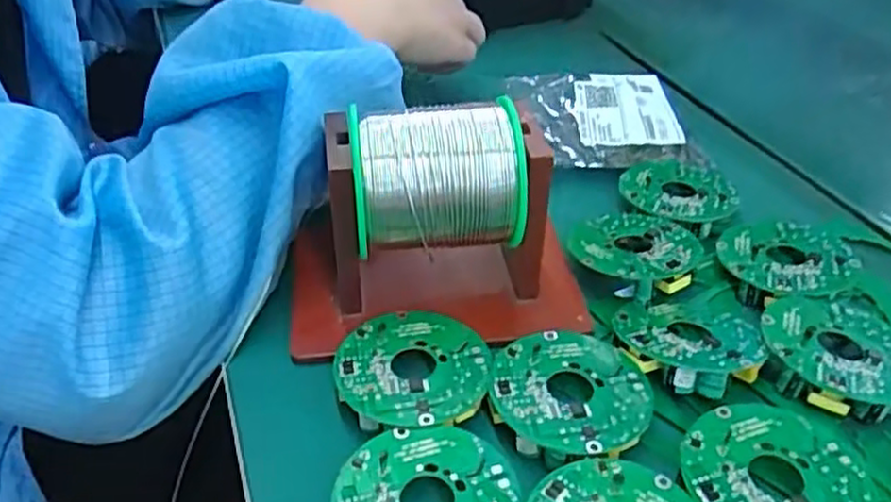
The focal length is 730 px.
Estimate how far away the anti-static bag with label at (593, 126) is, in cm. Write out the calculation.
Edge pixels: (504, 81), (708, 165)
Real size ≈ 14.2 cm
Size in pixels = √((708 − 504)² + (165 − 81)²) = 221 px
Depth = focal length × real size / size in pixels = 730 × 14.2 / 221 = 46.9 cm
